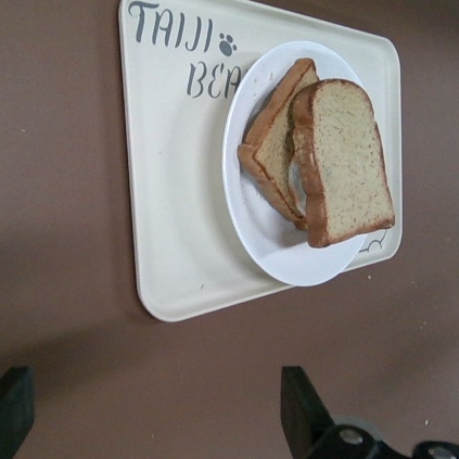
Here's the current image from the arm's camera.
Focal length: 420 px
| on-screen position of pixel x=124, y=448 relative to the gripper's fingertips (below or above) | below |
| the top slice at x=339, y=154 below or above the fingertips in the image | above |
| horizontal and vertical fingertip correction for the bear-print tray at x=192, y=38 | right: 0.016m, then up: 0.192m |
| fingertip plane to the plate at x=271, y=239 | 0.241m |
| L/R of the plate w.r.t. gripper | right |
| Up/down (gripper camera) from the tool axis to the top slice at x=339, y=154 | up |
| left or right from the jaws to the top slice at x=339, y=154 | right |
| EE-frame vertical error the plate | up: 0.019m |
